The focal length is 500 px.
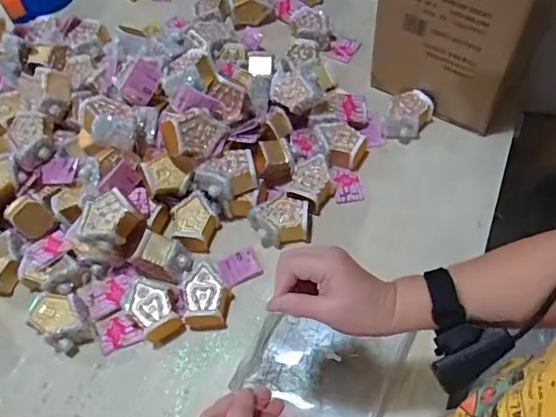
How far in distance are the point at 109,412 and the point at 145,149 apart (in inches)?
14.55

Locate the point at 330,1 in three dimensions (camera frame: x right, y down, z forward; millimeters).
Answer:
(105, -411, 988)

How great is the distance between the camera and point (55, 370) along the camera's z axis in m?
0.662

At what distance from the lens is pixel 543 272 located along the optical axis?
16.74 inches

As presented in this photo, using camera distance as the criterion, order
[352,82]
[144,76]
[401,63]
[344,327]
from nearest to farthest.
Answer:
[344,327] < [144,76] < [401,63] < [352,82]

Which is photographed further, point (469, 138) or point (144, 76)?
point (469, 138)

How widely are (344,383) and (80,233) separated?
0.399 metres

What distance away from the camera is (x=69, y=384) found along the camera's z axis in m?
0.653

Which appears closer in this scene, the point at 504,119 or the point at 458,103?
the point at 458,103

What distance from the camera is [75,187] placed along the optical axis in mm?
761

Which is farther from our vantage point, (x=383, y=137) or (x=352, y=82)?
(x=352, y=82)

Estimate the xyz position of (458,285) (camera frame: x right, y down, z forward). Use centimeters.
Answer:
(16.3, 7.0, 45.0)

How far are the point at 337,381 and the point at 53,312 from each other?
0.385m

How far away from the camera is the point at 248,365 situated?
2.084 feet

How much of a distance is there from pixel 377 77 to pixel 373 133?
0.355 ft

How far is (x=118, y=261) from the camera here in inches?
28.49

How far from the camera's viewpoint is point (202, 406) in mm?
624

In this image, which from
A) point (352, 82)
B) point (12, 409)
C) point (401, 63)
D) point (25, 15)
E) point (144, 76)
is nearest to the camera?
point (12, 409)

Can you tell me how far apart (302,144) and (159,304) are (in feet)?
1.128

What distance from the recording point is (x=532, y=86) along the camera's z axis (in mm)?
1081

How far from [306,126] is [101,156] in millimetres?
322

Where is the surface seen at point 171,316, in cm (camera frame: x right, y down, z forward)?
(-13.9, 14.0, 64.8)

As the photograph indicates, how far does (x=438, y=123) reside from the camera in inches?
32.57
